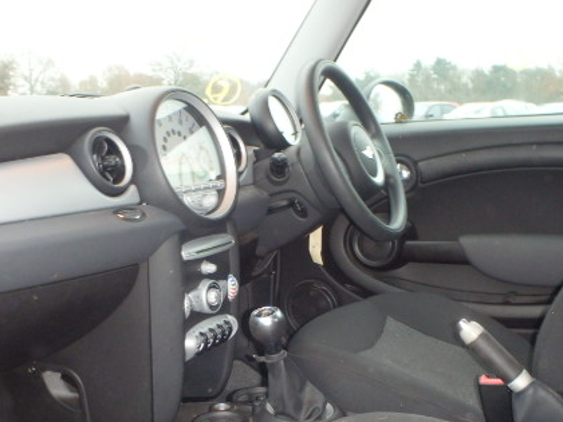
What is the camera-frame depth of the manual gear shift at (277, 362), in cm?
102.0
